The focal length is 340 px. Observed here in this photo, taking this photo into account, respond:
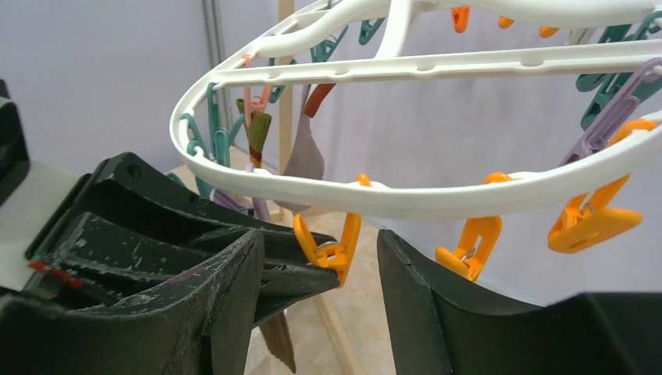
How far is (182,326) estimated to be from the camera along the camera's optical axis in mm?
65

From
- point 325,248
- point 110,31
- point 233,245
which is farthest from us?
point 110,31

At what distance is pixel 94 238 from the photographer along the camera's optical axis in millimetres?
134

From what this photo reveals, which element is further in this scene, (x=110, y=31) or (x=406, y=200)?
(x=110, y=31)

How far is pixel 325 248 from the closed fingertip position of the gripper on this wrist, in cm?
3.5

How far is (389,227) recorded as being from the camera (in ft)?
2.460

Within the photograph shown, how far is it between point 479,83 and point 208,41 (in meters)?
0.656

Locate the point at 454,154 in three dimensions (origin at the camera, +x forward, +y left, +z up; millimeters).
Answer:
(594, -218, 63)

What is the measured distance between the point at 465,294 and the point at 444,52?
0.534 m

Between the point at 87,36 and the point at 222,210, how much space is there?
693 millimetres

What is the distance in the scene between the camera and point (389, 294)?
0.126 m

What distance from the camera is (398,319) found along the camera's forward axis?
0.365 feet

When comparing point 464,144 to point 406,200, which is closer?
point 406,200

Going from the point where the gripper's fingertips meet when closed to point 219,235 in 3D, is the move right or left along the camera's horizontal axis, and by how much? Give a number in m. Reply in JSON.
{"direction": "left", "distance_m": 0.053}

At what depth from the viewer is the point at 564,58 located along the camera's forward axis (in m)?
0.186

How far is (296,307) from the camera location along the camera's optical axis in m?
0.565

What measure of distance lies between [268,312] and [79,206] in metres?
0.104

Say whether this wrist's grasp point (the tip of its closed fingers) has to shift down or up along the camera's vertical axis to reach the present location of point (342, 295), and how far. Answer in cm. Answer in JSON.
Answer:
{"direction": "down", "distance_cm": 16.5}

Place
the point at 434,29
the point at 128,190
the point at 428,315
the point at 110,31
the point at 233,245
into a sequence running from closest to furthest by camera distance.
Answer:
the point at 428,315 < the point at 233,245 < the point at 128,190 < the point at 434,29 < the point at 110,31

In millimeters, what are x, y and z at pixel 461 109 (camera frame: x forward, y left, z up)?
(554, -215, 132)

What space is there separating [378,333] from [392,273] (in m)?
0.467

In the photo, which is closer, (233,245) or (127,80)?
(233,245)

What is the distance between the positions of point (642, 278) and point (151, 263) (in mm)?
638

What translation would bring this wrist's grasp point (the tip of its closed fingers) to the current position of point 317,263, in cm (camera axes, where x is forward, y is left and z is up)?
(3.1, 0.3, -1.9)

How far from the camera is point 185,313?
0.067 m

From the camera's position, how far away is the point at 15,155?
136 mm

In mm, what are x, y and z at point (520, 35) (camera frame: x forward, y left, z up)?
(458, -260, 212)
